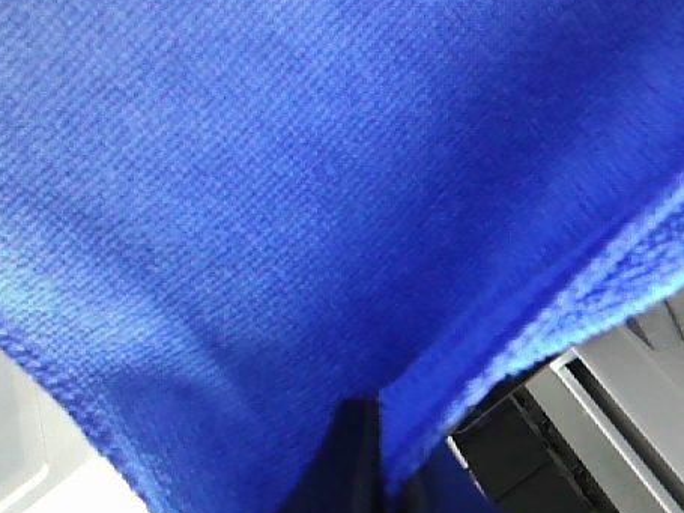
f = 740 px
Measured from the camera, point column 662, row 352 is 0.330 m away.
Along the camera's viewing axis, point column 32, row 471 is 0.754 m out.
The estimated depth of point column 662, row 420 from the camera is 0.326 m.
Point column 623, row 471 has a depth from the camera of 0.375 m.
